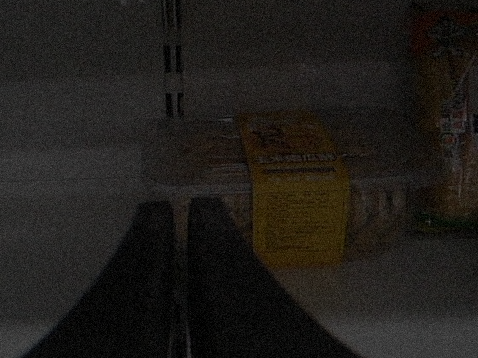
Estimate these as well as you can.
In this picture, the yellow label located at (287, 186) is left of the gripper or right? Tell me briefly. Right, judging by the image.
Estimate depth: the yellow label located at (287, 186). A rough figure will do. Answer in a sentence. It's 48 centimetres away.
